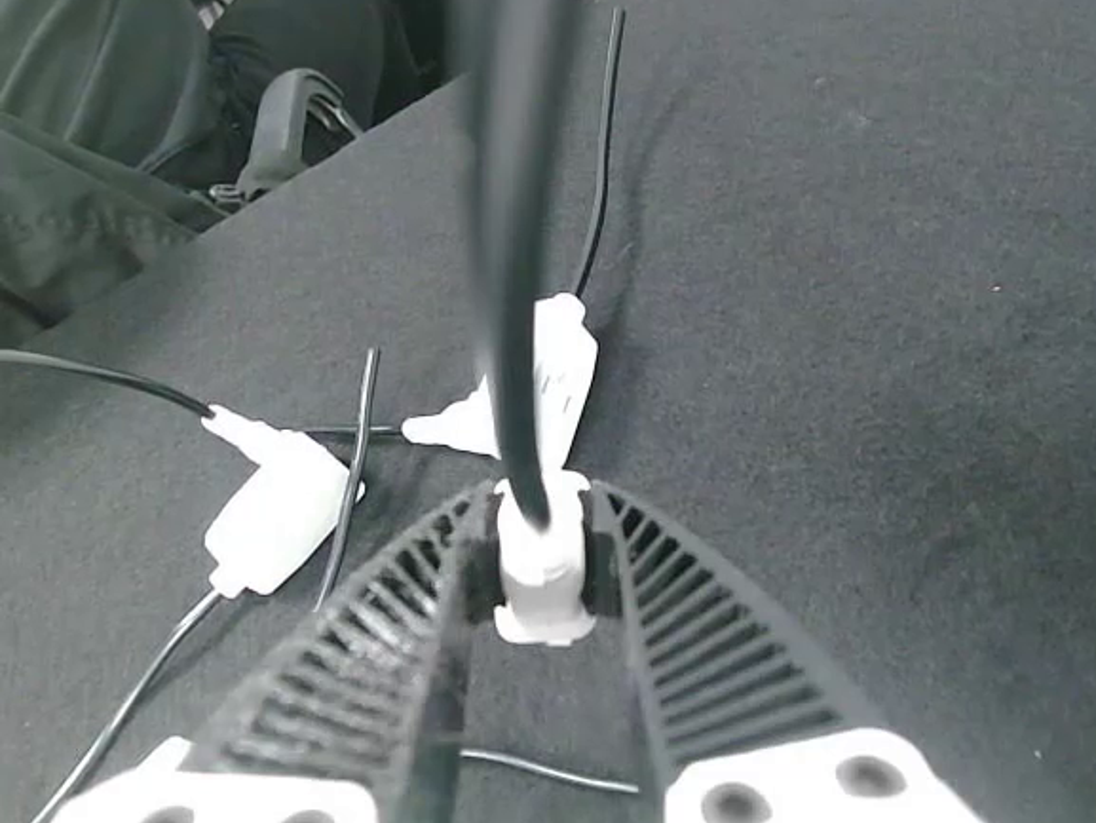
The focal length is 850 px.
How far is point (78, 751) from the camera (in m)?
0.271
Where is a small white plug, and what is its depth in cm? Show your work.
Position in the image: (542, 565)
Endpoints: (500, 558), (584, 558)
Size in pixels = 584 - 500 = 84 px
Real size ~ 1.2 cm
Depth = focal length * real size / size in pixels = 850 * 1.2 / 84 = 12.1 cm
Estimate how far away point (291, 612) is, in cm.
26.8
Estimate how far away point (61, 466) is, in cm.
35.8
